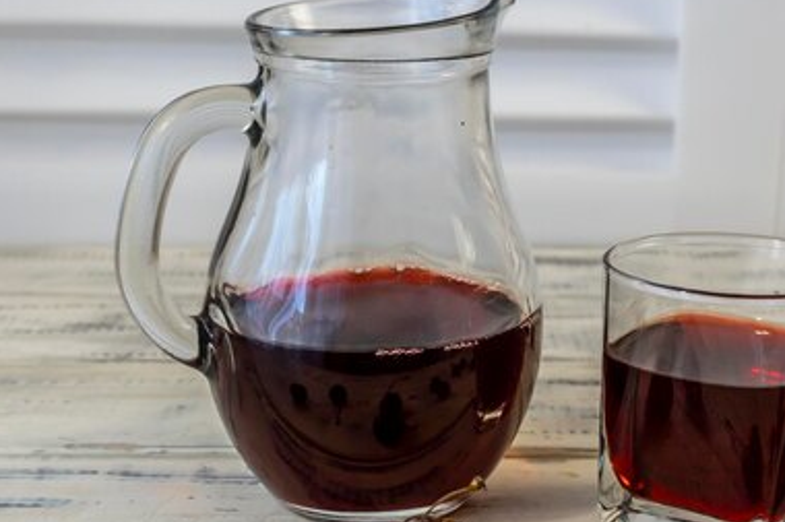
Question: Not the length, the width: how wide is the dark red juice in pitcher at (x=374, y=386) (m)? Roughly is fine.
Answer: Approximately 0.10 meters.

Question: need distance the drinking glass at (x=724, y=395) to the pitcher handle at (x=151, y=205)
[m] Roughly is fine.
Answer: approx 0.19 meters

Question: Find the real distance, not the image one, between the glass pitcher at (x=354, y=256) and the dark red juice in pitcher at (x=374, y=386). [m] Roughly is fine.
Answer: 0.05 meters

